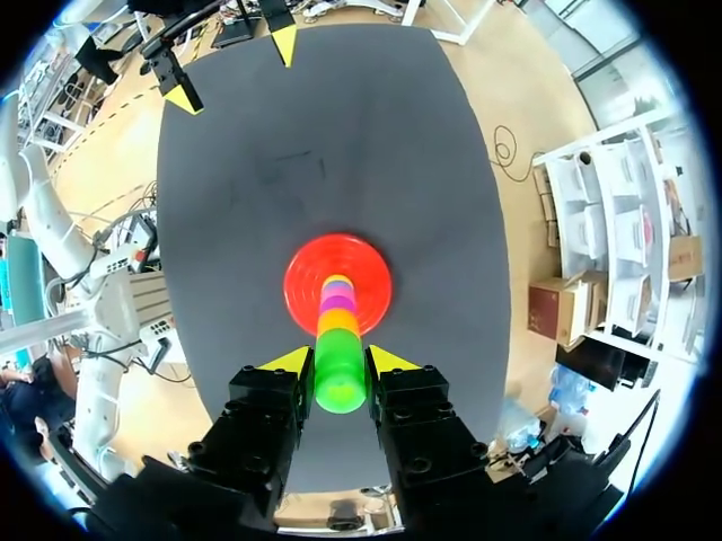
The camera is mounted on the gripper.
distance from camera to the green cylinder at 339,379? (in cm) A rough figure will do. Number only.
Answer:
10
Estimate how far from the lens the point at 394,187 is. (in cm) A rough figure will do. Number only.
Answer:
38
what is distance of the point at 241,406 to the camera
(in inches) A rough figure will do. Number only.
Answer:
3
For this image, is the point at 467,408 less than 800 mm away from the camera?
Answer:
yep
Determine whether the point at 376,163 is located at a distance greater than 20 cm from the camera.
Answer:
yep
